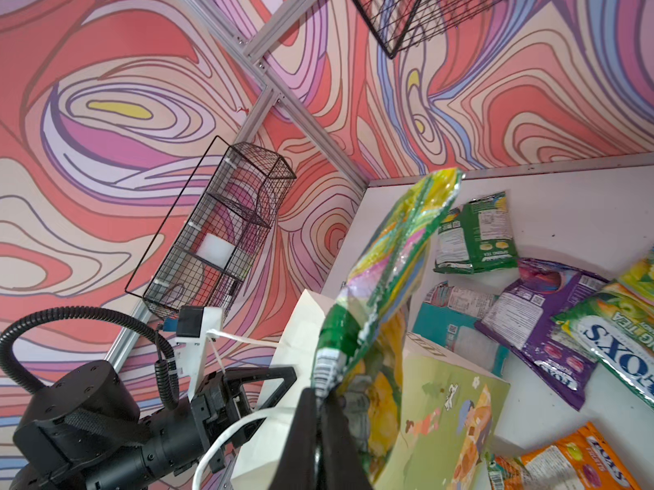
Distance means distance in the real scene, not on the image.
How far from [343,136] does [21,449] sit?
0.768 m

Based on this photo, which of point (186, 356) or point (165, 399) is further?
point (186, 356)

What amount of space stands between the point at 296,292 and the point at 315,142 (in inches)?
16.05

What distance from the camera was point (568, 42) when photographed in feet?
1.255

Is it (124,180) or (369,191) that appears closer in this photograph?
(124,180)

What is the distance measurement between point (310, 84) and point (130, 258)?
0.541 meters

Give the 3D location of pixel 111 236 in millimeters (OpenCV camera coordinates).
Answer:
(-422, -16, 520)

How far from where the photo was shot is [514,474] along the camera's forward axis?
343mm

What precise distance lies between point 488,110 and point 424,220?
0.523 meters

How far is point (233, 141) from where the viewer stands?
645mm

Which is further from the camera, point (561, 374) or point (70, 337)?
point (70, 337)

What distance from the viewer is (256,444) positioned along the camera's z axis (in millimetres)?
308

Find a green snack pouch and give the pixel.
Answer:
[388, 276]

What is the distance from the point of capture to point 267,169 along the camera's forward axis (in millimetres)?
691

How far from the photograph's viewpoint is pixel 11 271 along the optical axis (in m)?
0.442

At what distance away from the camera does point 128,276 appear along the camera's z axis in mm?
543

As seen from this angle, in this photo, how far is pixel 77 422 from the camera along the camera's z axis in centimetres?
21.4

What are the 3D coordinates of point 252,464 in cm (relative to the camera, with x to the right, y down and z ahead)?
(-8.5, 23.0, 30.7)
